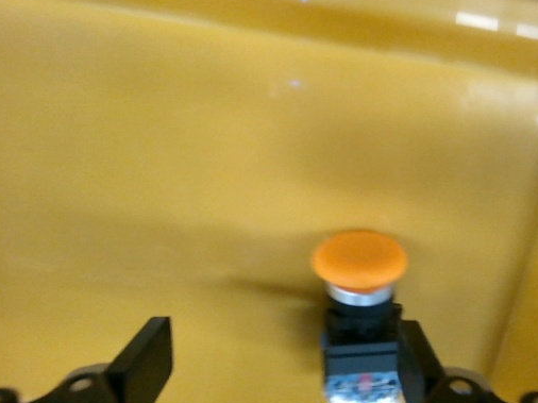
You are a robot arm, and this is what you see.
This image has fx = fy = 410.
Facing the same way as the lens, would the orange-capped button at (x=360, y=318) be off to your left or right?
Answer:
right
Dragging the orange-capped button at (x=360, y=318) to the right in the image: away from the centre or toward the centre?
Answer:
away from the centre
